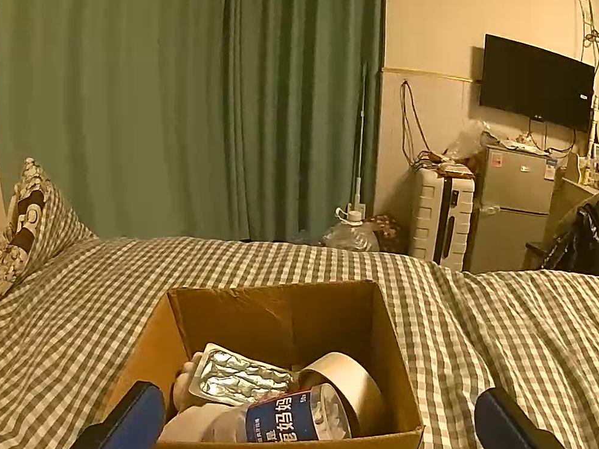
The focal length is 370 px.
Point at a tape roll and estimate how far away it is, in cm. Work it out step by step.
Pixel: (363, 400)
Endpoints: (315, 361), (384, 426)
Span in the image = sqrt((384 - 315)^2 + (426 - 361)^2) = 95 px
True span: about 8.0 cm
Depth = focal length * true span / span in the image = 370 * 8.0 / 95 = 31.2 cm
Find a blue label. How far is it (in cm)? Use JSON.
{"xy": [272, 420], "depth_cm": 24.5}
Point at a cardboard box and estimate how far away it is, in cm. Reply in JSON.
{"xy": [279, 324], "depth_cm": 38.9}
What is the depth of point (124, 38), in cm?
106.2
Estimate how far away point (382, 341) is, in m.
0.340
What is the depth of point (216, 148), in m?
2.054
